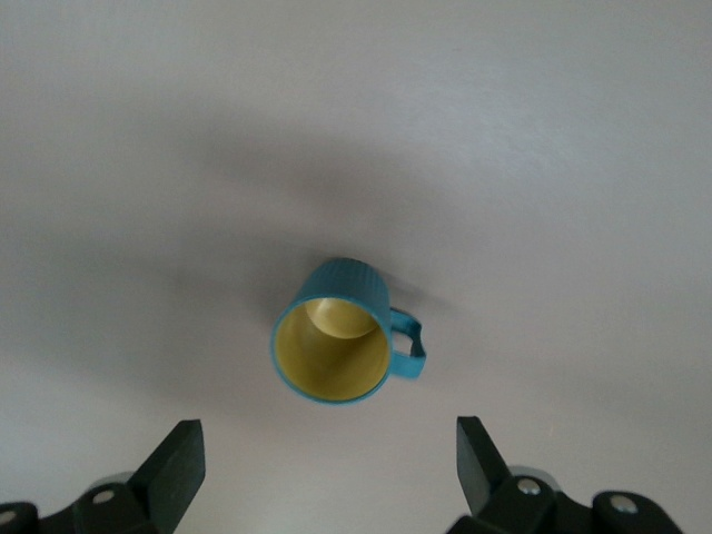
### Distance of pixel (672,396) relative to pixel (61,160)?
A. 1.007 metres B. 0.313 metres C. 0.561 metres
C

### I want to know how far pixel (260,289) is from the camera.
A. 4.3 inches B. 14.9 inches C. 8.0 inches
B

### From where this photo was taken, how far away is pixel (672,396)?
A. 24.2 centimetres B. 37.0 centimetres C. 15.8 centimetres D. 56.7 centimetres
B

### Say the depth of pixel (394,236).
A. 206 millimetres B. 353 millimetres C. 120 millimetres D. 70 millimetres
B

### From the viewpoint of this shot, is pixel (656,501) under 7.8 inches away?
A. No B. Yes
A

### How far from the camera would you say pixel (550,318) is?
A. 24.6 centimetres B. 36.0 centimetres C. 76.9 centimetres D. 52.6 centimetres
B

